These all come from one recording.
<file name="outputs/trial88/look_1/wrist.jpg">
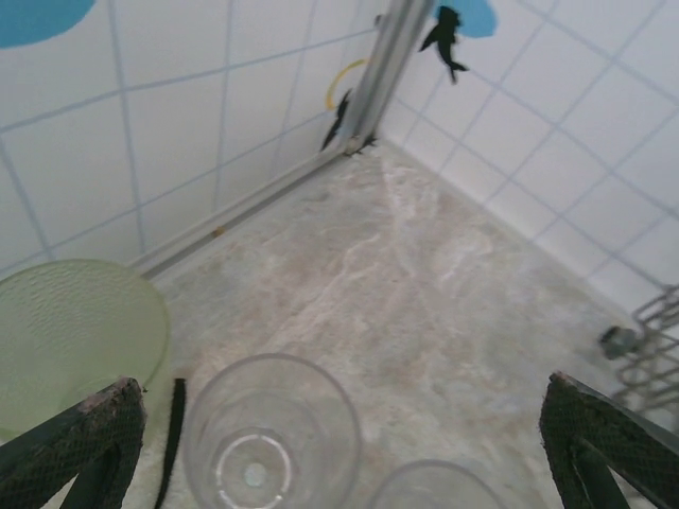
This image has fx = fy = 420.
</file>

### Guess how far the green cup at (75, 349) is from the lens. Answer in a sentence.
The camera is separated from the green cup at (75, 349) by 21.1 cm.

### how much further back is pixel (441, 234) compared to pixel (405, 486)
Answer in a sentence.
With pixel (405, 486) set to zero depth, pixel (441, 234) sits at 22.1 cm.

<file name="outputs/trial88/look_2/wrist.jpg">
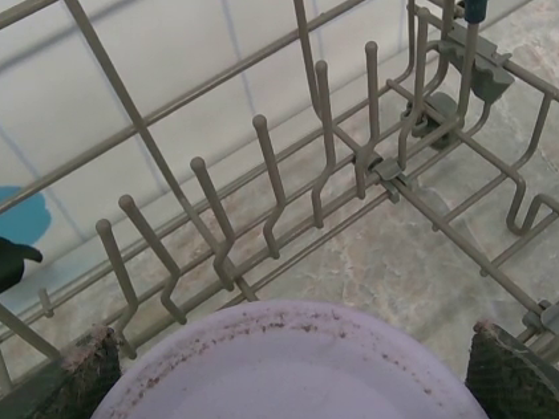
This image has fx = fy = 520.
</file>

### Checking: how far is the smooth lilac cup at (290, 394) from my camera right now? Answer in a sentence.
From the lens, the smooth lilac cup at (290, 394) is about 7.0 cm away.

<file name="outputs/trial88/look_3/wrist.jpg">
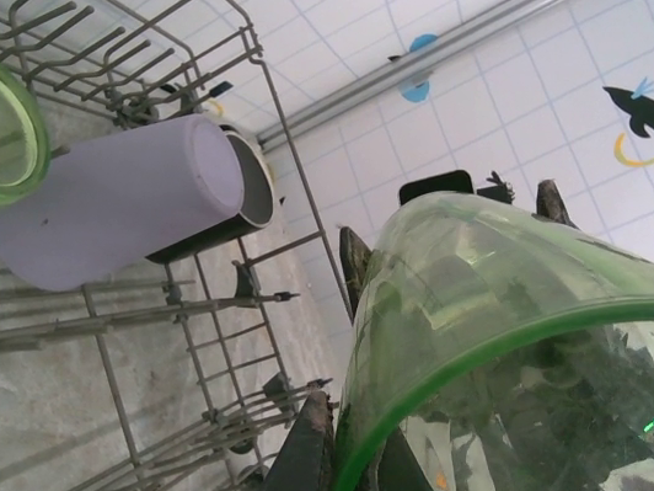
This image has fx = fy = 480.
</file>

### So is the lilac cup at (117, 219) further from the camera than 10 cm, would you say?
yes

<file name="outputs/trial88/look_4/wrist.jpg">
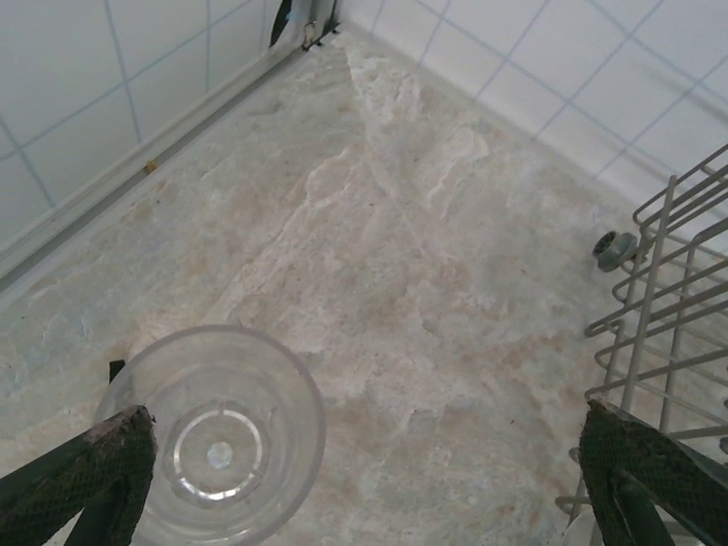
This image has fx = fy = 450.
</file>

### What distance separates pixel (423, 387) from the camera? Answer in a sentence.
Pixel (423, 387) sits 29.1 cm from the camera.

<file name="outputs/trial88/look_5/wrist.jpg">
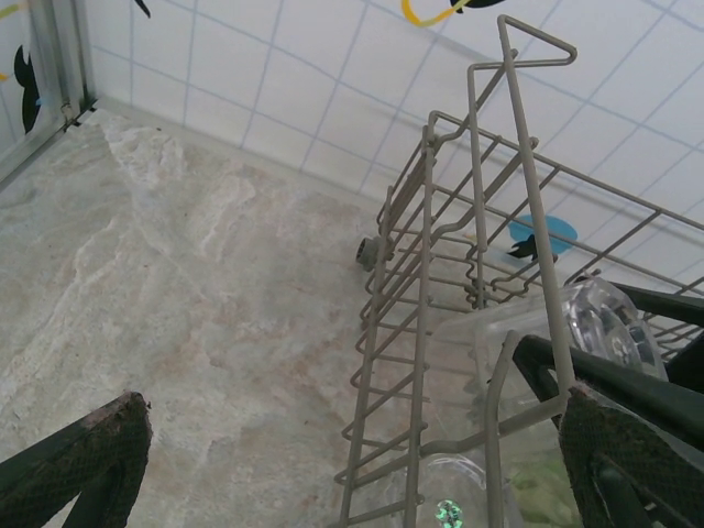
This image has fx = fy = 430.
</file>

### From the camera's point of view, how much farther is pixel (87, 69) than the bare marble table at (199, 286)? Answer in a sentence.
Relative to the bare marble table at (199, 286), pixel (87, 69) is further back by 8.8 cm.

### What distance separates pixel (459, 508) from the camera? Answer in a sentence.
Pixel (459, 508) has a depth from the camera of 32.0 cm.

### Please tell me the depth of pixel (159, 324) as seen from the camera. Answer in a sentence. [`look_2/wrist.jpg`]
From the lens, pixel (159, 324) is about 26.6 cm away.

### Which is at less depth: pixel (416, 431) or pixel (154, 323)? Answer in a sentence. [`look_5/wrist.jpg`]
Looking at pixel (416, 431) and pixel (154, 323), what sits nearer the lens is pixel (416, 431).

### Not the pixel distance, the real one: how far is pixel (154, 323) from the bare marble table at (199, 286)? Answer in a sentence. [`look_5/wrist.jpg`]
Going straight from pixel (154, 323) to the bare marble table at (199, 286) covers 4.9 cm.

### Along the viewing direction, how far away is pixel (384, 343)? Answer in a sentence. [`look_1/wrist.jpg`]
The estimated depth of pixel (384, 343) from the camera is 34.7 cm.

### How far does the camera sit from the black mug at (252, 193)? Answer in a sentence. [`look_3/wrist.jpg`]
From the lens, the black mug at (252, 193) is about 37.9 cm away.

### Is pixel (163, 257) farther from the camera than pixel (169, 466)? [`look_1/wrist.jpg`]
yes

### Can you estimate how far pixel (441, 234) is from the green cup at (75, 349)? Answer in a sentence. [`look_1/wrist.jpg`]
Taking depth into account, the green cup at (75, 349) and pixel (441, 234) are 35.2 cm apart.

